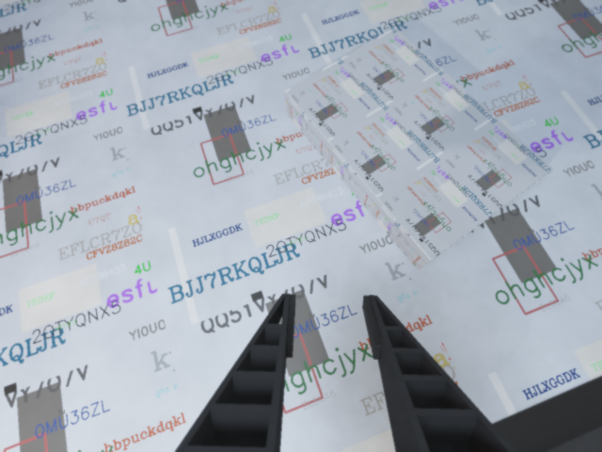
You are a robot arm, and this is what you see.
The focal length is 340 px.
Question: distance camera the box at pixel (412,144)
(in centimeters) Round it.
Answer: 29 cm.

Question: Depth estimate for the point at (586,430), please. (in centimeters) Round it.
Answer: 77 cm.

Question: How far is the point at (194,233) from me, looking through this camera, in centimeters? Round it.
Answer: 30 cm.

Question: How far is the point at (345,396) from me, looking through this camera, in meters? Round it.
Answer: 0.25 m.

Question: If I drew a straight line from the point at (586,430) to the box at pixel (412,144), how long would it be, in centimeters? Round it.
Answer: 90 cm.

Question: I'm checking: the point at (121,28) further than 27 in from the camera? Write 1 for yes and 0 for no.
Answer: 0

